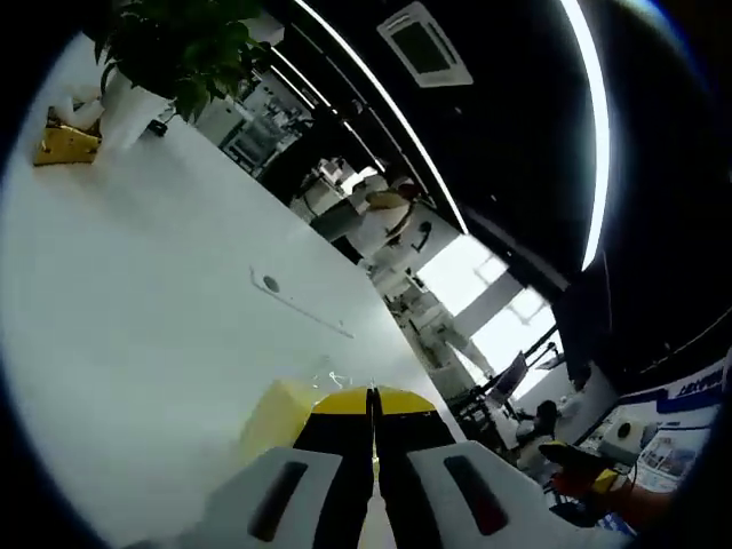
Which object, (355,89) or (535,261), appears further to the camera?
(355,89)

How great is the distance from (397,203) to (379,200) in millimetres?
162

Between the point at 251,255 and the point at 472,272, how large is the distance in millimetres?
5431

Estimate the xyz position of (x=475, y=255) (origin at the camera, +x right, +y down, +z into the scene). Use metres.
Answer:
(2.499, -0.445, 5.401)

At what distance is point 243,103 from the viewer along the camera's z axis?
11.868 ft

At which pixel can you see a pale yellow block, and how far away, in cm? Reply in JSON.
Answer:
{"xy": [278, 412], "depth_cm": 24.5}

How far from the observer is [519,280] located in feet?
14.980

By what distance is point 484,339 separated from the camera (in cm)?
441.1

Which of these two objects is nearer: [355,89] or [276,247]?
[276,247]

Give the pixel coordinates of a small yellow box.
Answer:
(66, 145)

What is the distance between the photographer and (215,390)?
0.194 metres

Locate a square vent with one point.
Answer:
[426,47]

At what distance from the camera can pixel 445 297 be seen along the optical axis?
17.198ft

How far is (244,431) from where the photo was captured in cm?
18.5

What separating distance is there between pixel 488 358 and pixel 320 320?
15.324 feet

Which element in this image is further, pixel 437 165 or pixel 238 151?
pixel 437 165

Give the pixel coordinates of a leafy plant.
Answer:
[172,52]

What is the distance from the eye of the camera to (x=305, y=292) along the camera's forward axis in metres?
0.558

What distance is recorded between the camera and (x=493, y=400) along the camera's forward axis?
33.05 inches

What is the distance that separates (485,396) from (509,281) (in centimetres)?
469.5

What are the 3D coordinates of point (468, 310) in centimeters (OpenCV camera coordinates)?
(209.4, 77.5, 485.5)
